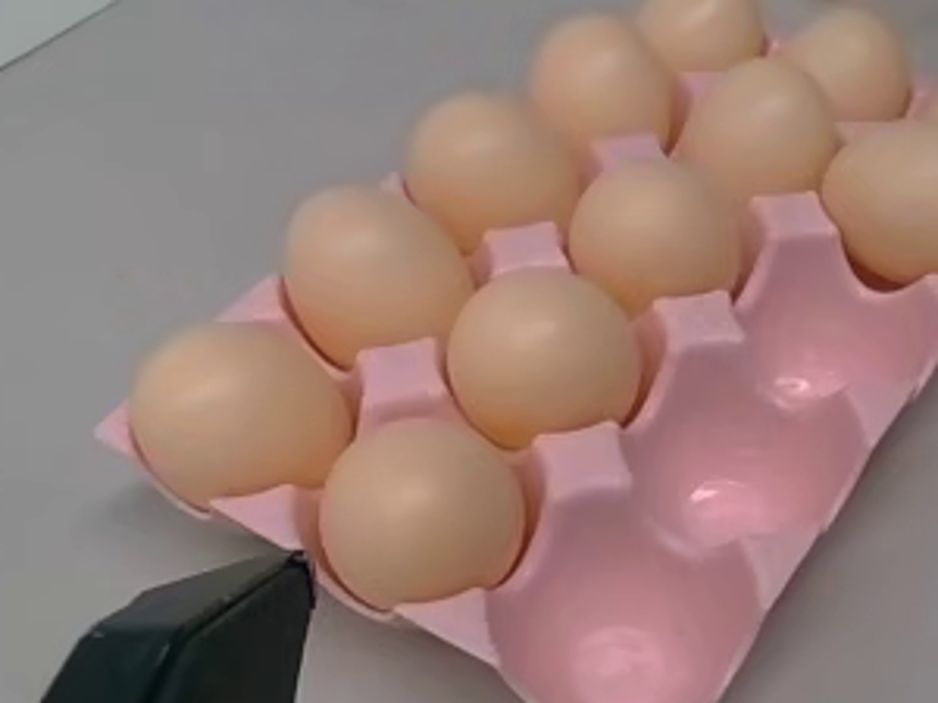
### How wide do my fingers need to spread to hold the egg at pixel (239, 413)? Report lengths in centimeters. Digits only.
4.0

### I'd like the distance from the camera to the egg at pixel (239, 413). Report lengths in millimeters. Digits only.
232

